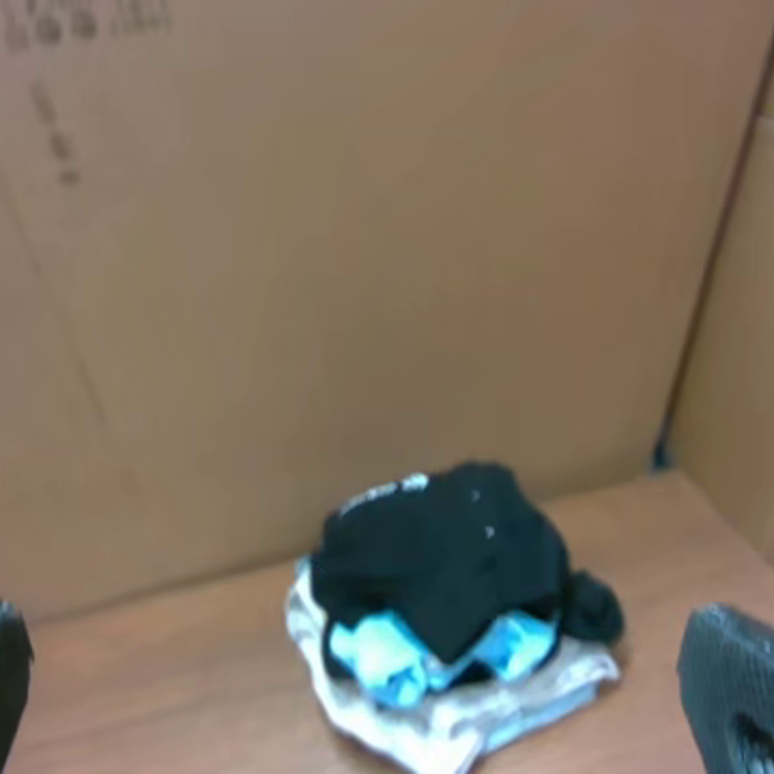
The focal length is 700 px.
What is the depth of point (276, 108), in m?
0.55
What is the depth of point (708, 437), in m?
0.86
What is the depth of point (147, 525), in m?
0.79
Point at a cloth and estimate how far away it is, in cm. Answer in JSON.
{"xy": [381, 652], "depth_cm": 61.2}
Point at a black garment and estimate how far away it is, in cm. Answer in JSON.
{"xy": [441, 551], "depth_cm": 63.8}
